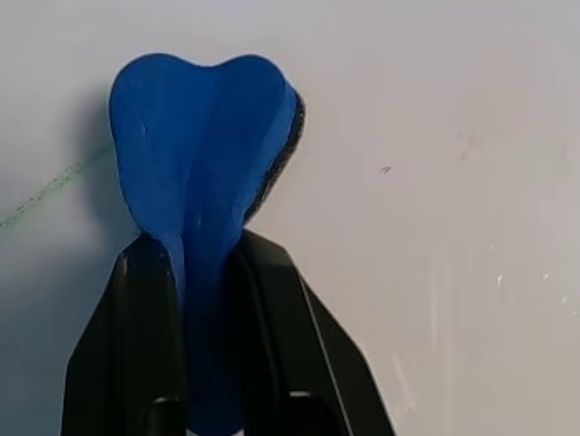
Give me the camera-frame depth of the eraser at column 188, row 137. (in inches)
5.2 in.
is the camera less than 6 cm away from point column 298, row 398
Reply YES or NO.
NO.
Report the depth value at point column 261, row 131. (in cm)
13.0 cm.
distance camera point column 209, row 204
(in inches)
5.0 in.
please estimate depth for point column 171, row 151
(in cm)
13.2 cm.
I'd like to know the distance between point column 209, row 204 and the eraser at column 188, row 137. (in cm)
1.6 cm.
